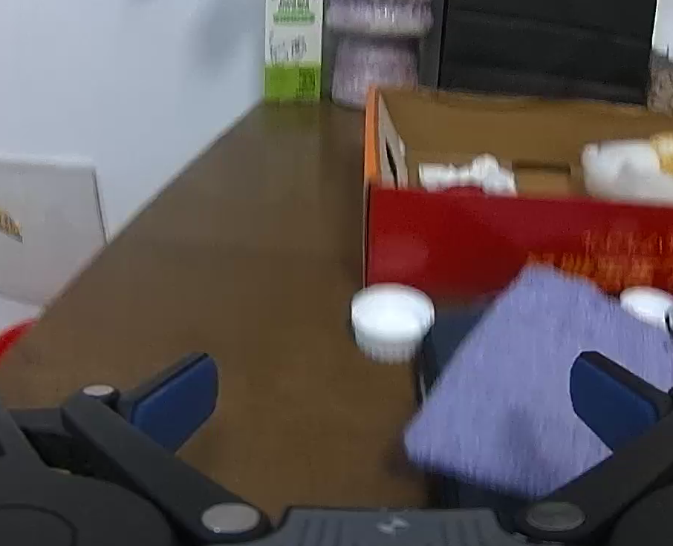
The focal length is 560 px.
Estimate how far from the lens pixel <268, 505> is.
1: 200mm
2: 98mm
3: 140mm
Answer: 1
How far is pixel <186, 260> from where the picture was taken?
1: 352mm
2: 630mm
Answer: 1
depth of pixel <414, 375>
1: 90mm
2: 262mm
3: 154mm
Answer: 2
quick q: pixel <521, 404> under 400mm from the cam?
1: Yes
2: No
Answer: 1
